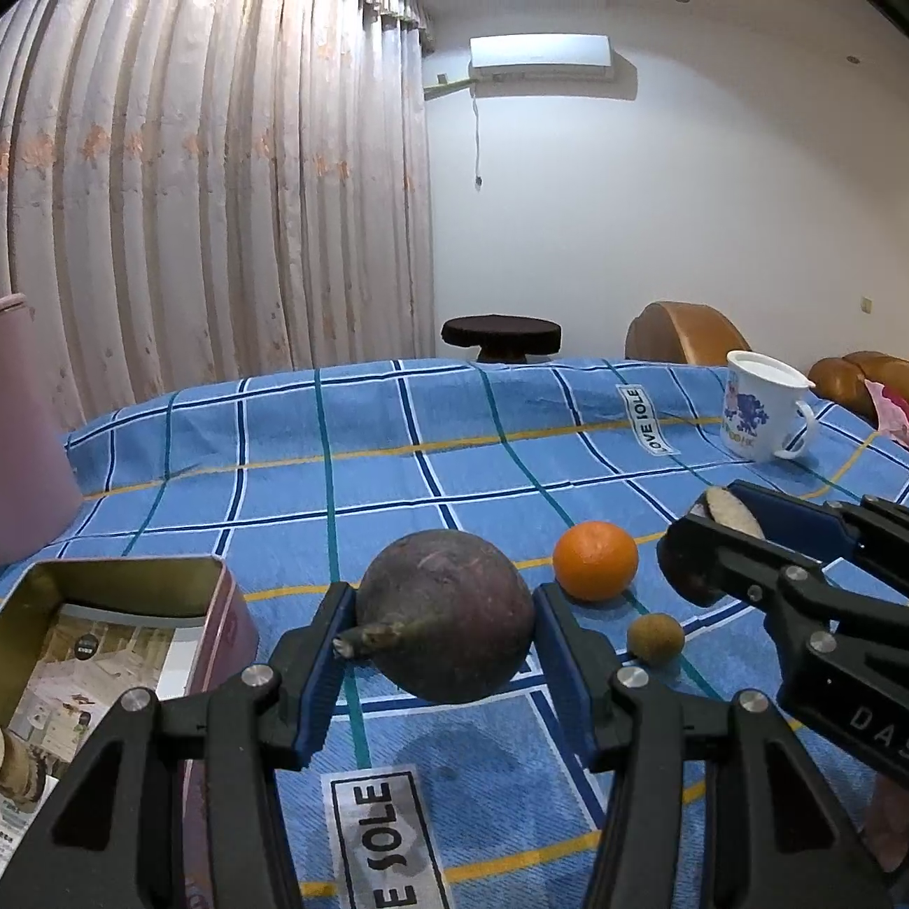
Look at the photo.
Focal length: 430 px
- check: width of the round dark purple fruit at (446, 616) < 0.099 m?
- Yep.
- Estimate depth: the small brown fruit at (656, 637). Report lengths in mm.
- 170 mm from the camera.
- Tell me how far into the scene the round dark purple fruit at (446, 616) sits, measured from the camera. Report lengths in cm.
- Somewhere near 9.6 cm.
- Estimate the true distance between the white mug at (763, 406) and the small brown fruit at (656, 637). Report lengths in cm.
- Approximately 30.8 cm.
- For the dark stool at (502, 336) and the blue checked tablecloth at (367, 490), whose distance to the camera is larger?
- The dark stool, I'd say.
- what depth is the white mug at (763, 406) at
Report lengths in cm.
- That's 33.1 cm.
